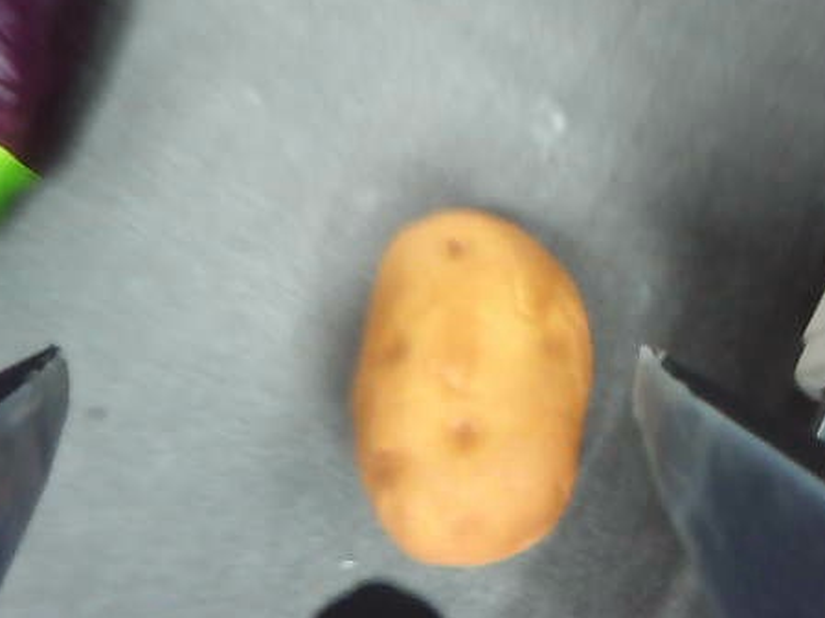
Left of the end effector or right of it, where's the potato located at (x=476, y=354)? right
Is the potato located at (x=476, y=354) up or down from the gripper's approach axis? down
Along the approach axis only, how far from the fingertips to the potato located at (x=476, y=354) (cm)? ~6.1 centimetres
